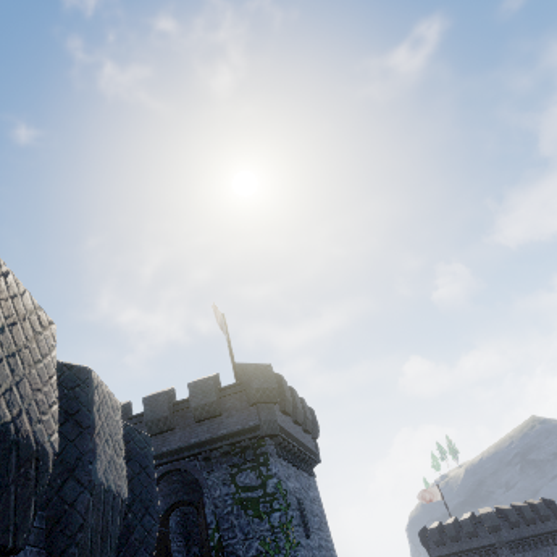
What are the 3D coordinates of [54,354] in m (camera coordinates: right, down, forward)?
(-2.06, 0.67, 4.58)

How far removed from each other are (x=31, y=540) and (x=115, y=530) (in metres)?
1.54

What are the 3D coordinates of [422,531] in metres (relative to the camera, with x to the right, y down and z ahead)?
(16.04, 29.33, 70.67)

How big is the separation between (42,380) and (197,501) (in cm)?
2341

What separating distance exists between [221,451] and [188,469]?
1.82 m

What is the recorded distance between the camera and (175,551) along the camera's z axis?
3045 cm

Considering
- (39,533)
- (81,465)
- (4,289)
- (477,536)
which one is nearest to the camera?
(4,289)

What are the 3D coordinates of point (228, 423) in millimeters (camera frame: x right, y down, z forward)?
(-2635, 6640, 25630)

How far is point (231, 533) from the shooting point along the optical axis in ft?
79.5

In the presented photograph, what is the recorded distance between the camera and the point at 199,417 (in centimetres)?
2576

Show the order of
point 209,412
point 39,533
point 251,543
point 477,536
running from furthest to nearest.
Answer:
1. point 477,536
2. point 209,412
3. point 251,543
4. point 39,533

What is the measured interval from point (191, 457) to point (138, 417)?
3.43 m

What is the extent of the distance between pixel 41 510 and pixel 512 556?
6821 cm

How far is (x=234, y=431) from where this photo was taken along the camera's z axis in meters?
25.4

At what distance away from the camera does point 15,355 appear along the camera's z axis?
369 centimetres

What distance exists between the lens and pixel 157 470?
85.2ft

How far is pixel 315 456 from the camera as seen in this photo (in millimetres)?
33877

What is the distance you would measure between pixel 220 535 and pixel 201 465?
2898 mm

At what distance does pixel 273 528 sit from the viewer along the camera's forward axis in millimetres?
23963

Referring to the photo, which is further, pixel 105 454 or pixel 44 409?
pixel 105 454

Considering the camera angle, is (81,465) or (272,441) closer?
(81,465)

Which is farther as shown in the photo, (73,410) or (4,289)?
(73,410)

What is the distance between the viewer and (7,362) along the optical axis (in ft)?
11.6
